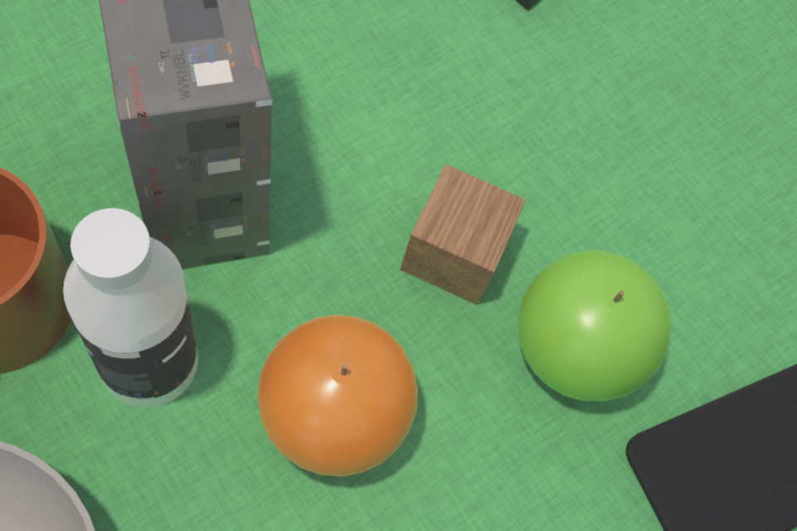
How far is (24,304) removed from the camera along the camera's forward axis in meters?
0.470

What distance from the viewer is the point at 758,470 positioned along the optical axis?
542mm

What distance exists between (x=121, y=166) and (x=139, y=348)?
170 millimetres

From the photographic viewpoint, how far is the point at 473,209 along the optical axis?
53.9cm

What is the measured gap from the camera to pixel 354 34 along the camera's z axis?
632mm

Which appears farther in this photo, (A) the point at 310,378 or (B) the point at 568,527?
(B) the point at 568,527

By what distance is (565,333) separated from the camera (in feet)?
1.641

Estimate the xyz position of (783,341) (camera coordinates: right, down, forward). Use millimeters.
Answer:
(221, 44, 584)

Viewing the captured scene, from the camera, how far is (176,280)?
436 mm

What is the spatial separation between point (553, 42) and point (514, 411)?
9.68 inches

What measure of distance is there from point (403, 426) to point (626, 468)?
0.137 m

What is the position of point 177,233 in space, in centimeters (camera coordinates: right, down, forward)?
(-11.2, -1.6, 51.4)

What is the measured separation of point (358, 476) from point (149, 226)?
0.165 metres

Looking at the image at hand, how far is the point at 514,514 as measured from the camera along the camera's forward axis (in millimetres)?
525

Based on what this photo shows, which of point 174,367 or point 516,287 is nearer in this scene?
point 174,367

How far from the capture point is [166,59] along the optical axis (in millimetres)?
422
